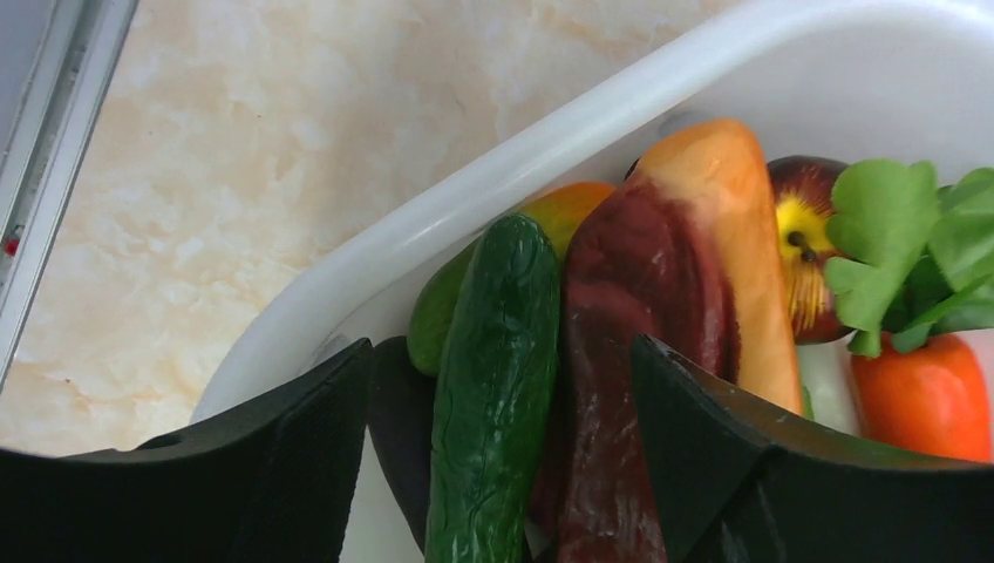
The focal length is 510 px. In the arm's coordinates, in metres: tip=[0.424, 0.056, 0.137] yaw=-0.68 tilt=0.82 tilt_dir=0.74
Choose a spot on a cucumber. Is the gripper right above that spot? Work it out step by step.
Cucumber: pixel (498, 354)
Going straight down, the gripper lands at: (495, 336)
Offset right in the image ~ 0.001 m
Offset up in the image ~ -0.006 m
Image right, in the arm's axes = (cos(yaw), sin(yaw)) = (cos(-0.68), sin(-0.68)) = (0.778, -0.629)
Image up, in the arm's axes = (-sin(yaw), cos(yaw)) = (0.629, 0.778)
Move = offset right * image right + offset up * image up = 0.001 * (0.778, -0.629) + (-0.006) * (0.629, 0.778) = (-0.003, -0.005) m
Goal = tip + move = (0.424, 0.056) + (-0.003, -0.005) = (0.421, 0.051) m
Length of the move = sqrt((-0.003)**2 + (-0.005)**2) = 0.006 m
Lined up (within 0.02 m)? 0.006 < 0.02, so yes
